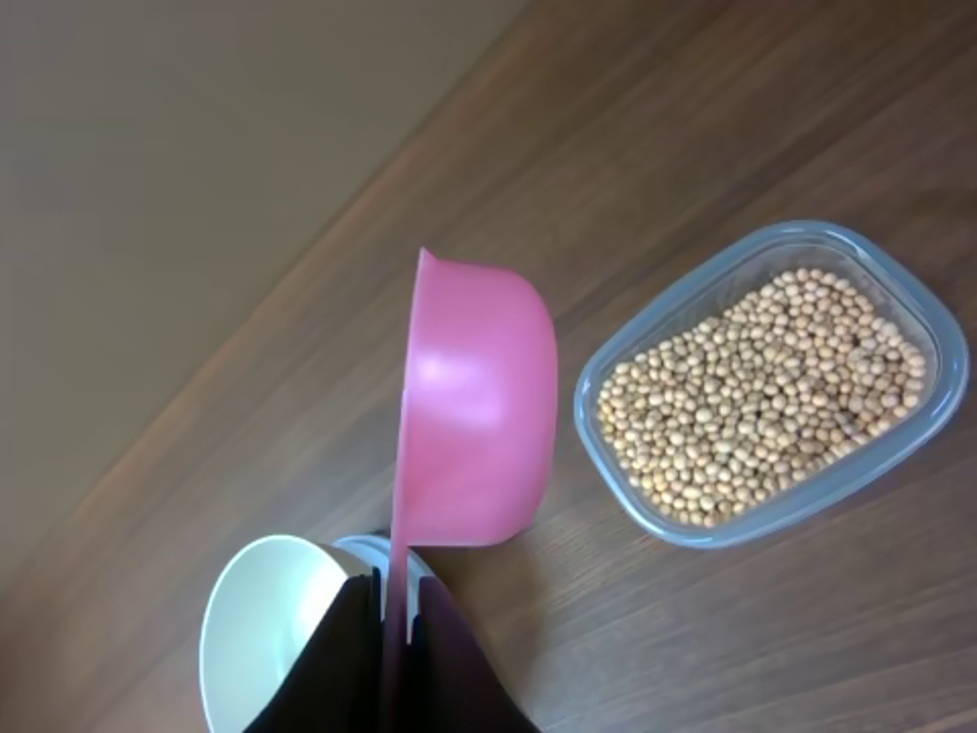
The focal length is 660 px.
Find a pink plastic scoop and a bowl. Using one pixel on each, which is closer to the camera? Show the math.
Pink plastic scoop: at (477, 430), depth ≈ 9.5 cm
Bowl: at (790, 245), depth ≈ 31.1 cm
Compare the depths: 9.5 < 31.1
Closer: pink plastic scoop
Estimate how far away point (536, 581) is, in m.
0.432
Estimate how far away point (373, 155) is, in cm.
57.5
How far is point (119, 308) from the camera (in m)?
0.592
